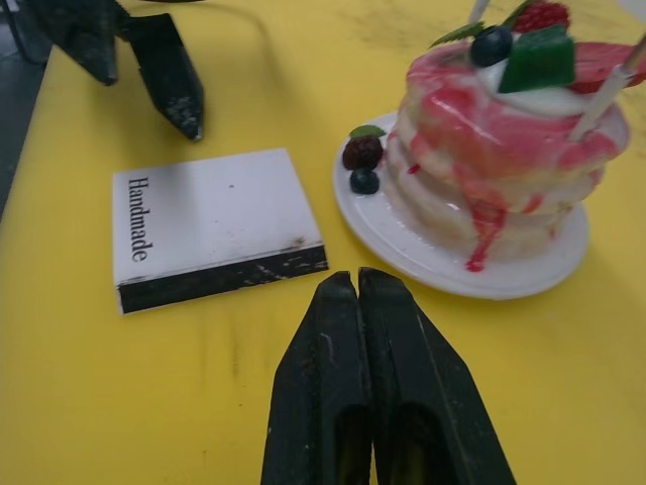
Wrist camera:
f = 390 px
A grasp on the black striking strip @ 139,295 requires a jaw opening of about 1.0 cm.
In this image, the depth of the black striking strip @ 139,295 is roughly 15.1 cm.
